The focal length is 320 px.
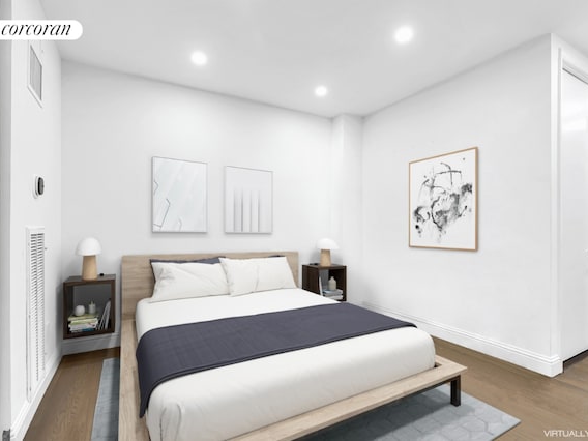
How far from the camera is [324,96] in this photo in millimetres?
3827

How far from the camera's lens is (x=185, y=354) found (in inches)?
67.2

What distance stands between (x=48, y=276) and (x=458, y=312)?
3.67 metres

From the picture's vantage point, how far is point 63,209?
3.01 m

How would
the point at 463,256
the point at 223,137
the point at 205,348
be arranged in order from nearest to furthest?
the point at 205,348, the point at 463,256, the point at 223,137

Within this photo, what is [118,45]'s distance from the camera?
9.18 ft

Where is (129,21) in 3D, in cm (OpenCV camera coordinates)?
(-127, -154, 248)

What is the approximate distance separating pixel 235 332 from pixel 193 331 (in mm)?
275

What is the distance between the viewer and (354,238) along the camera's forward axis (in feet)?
14.4

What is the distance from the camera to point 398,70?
3.19 m

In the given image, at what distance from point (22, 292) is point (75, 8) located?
6.64ft

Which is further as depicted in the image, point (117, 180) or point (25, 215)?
point (117, 180)

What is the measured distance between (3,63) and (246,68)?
1.97 meters

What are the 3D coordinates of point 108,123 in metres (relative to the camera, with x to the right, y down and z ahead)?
(-1.86, -0.97, 3.22)

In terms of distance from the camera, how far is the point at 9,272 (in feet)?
5.34

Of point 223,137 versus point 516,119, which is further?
point 223,137

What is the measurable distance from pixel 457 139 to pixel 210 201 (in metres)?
2.76

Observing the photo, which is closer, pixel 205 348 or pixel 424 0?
pixel 205 348

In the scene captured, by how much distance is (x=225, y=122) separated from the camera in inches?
149

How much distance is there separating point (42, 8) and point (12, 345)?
90.9 inches

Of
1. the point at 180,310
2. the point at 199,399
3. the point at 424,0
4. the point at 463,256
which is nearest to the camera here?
the point at 199,399

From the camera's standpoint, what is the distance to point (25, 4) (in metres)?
1.96

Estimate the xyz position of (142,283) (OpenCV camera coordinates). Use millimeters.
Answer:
(-1523, 631, 3228)
